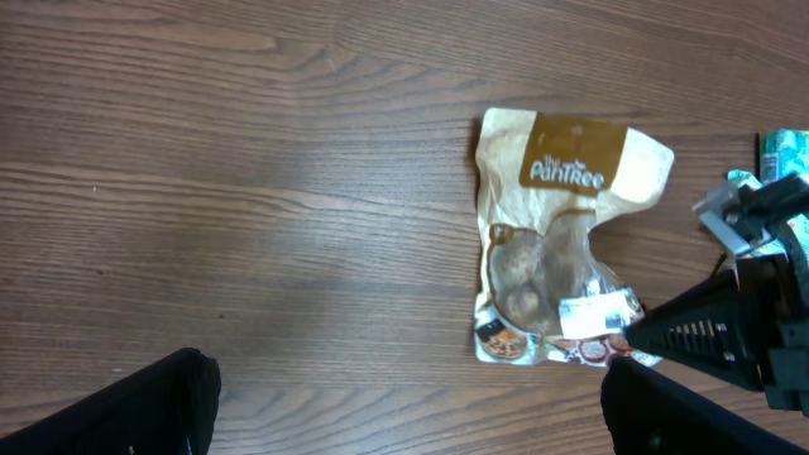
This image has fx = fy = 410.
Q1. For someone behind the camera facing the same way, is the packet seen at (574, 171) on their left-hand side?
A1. no

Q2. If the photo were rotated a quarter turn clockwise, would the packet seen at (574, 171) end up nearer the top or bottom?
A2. bottom

